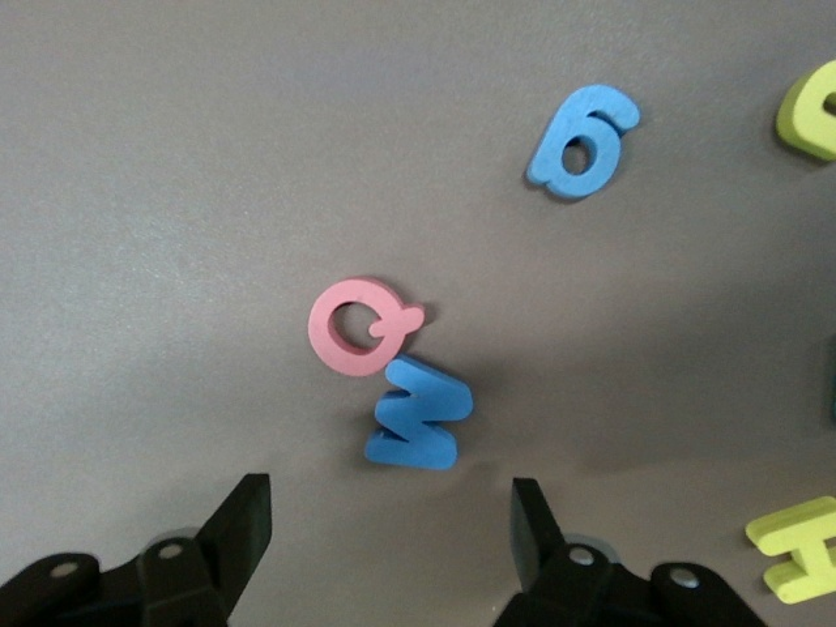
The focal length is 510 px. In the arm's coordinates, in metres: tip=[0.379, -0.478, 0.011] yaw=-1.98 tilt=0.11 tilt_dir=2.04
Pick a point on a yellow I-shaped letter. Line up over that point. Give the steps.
Yellow I-shaped letter: pixel (800, 529)
Going straight down, the gripper lands at: (397, 479)
Gap right in the image ≈ 0.137 m
Gap up in the image ≈ -0.012 m
Image right, in the arm's axes = (cos(yaw), sin(yaw)) = (cos(-1.98), sin(-1.98)) = (-0.398, -0.917)
Image up, in the arm's axes = (-sin(yaw), cos(yaw)) = (0.917, -0.398)
Move = gap right * image right + gap up * image up = 0.137 * (-0.398, -0.917) + (-0.012) * (0.917, -0.398) = (-0.066, -0.121) m
New position = tip + move = (0.379, -0.478) + (-0.066, -0.121) = (0.313, -0.599) m
Distance to move = sqrt((-0.066)^2 + (-0.121)^2) = 0.138 m
Lined up to begin with (within 0.02 m)? 0.138 >= 0.02, so no
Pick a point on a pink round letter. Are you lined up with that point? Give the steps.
Pink round letter: pixel (401, 319)
Going straight down, the gripper lands at: (397, 479)
Gap right in the image ≈ 0.004 m
Gap up in the image ≈ 0.062 m
Image right, in the arm's axes = (cos(yaw), sin(yaw)) = (cos(-1.98), sin(-1.98)) = (-0.398, -0.917)
Image up, in the arm's axes = (-sin(yaw), cos(yaw)) = (0.917, -0.398)
Move = gap right * image right + gap up * image up = 0.004 * (-0.398, -0.917) + 0.062 * (0.917, -0.398) = (0.055, -0.028) m
New position = tip + move = (0.379, -0.478) + (0.055, -0.028) = (0.434, -0.506) m
Distance to move = sqrt(0.055^2 + (-0.028)^2) = 0.062 m
Lined up (within 0.02 m)? 0.062 >= 0.02, so no
